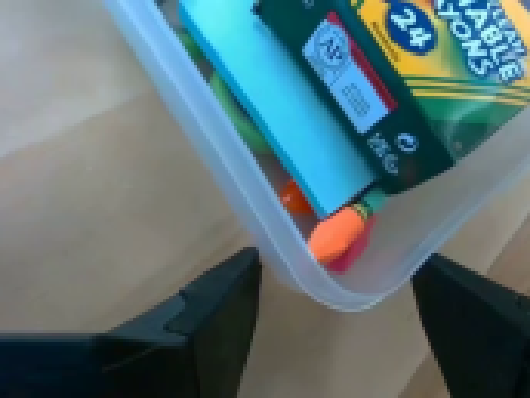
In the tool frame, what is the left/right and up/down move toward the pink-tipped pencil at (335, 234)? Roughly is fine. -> Jog 3 millimetres to the left and 10 millimetres up.
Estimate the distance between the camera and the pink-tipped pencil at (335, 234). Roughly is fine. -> 106 millimetres.
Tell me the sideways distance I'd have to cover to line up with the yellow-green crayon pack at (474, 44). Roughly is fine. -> Looks like 38 millimetres to the right.
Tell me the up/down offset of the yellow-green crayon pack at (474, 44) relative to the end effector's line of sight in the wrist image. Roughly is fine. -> 63 millimetres up relative to the gripper axis.
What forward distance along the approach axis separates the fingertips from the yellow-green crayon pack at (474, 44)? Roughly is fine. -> Looks like 18 millimetres.
